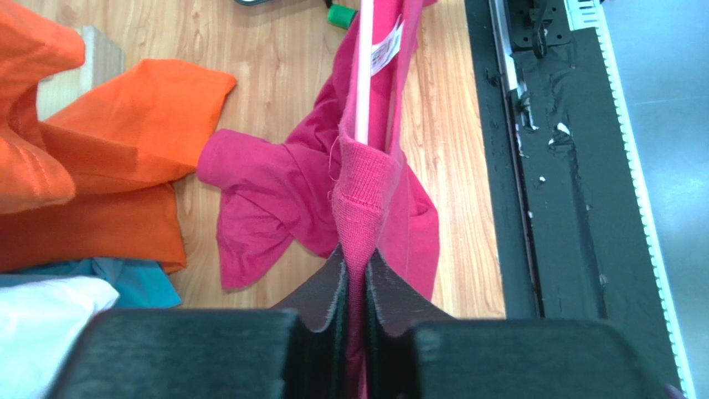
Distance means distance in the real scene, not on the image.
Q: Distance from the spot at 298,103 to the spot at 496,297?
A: Somewhere around 0.326 m.
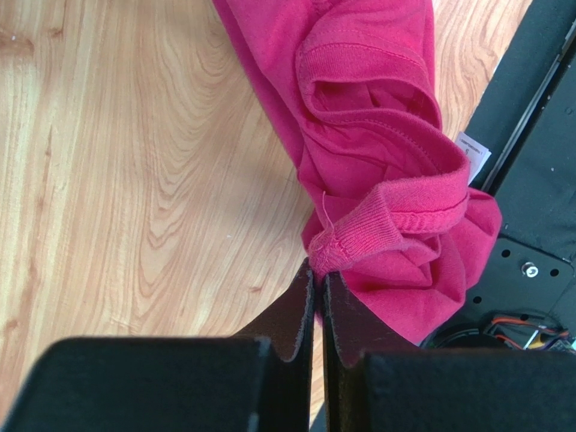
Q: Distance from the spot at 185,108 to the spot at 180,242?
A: Somewhere around 0.094 m.
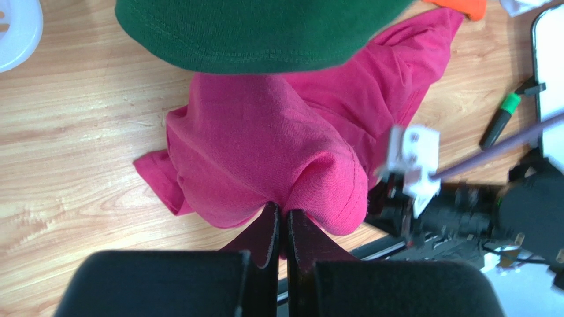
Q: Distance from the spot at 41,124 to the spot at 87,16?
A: Somewhere around 0.108 m.
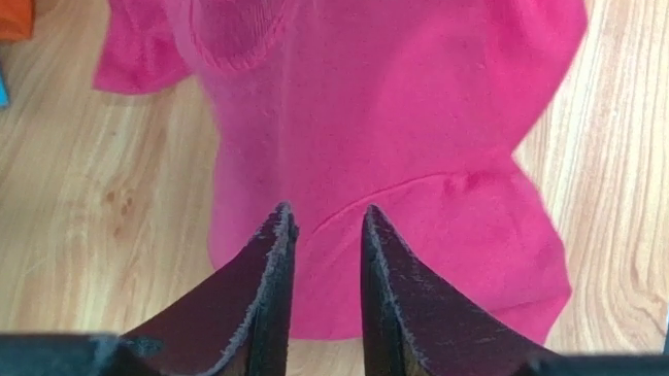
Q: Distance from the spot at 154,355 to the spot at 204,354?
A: Somewhere around 0.005 m.
